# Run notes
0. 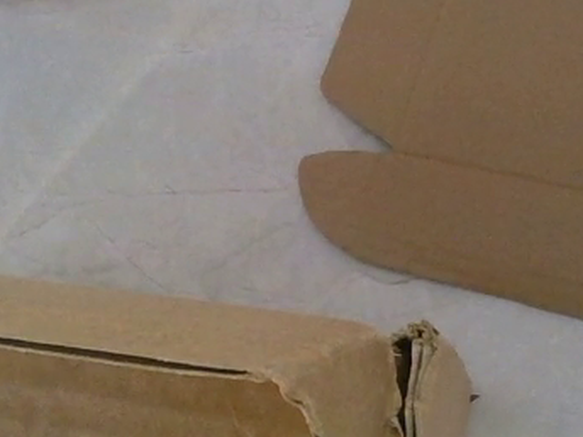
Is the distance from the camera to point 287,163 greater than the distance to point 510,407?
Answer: yes
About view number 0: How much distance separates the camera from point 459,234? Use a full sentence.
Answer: The range from the camera to point 459,234 is 275 mm.
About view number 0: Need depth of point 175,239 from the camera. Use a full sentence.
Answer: Point 175,239 is at a depth of 327 mm.
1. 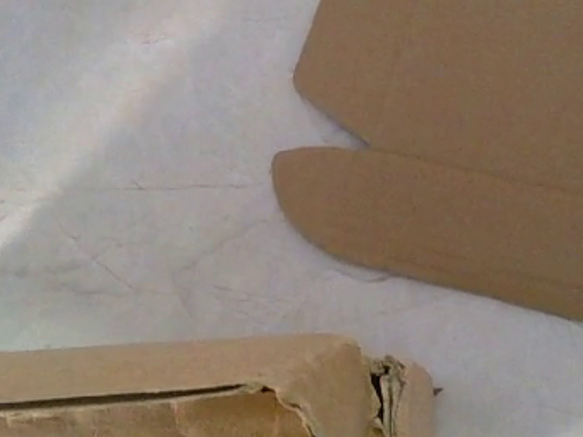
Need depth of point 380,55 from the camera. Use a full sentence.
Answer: The z-distance from the camera to point 380,55 is 310 mm.
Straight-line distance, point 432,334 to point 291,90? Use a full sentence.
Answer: A straight line from point 432,334 to point 291,90 would be 133 mm long.
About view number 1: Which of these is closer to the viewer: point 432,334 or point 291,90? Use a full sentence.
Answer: Checking point 432,334 against point 291,90, the one with less depth is point 432,334.
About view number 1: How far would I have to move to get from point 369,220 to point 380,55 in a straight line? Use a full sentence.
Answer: The 3D distance between point 369,220 and point 380,55 comes to 81 mm.
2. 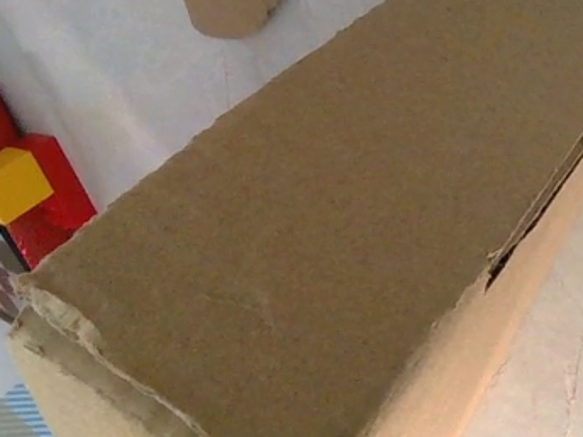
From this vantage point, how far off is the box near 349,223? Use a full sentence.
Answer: From the lens, the box near 349,223 is about 107 mm away.
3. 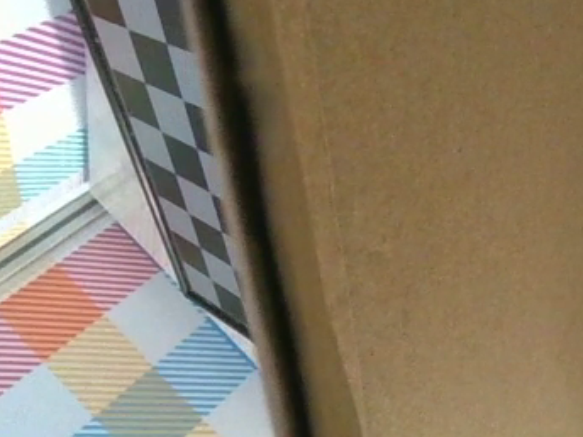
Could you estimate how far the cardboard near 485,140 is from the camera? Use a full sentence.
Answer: In this image, the depth of the cardboard near 485,140 is roughly 135 mm.
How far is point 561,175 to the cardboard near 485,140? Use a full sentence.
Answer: In the real scene, point 561,175 and the cardboard near 485,140 are separated by 44 mm, point to point.
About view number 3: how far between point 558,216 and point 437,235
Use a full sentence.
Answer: Measured point to point, point 558,216 and point 437,235 are 59 mm apart.
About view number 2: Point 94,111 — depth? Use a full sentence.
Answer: Along the camera's viewing axis, point 94,111 is 393 mm out.
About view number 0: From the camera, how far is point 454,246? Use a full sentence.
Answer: Measured from the camera, point 454,246 is 274 mm away.
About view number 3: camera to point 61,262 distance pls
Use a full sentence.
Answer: The range from the camera to point 61,262 is 834 mm.
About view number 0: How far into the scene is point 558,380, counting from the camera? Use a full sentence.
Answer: Point 558,380 is at a depth of 247 mm.
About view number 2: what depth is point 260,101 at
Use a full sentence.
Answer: The distance from the camera to point 260,101 is 126 mm.
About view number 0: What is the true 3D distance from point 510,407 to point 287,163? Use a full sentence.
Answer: A straight line from point 510,407 to point 287,163 would be 149 mm long.
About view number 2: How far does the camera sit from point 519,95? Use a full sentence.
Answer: The camera sees point 519,95 at a depth of 133 mm.
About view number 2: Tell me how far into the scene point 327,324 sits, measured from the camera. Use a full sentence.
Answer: The camera is separated from point 327,324 by 94 mm.
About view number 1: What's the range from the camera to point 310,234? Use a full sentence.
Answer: In camera coordinates, point 310,234 has a depth of 294 mm.
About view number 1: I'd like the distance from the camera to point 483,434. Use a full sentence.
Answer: In camera coordinates, point 483,434 has a depth of 252 mm.
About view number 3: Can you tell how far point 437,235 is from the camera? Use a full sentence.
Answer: The distance from the camera to point 437,235 is 126 mm.
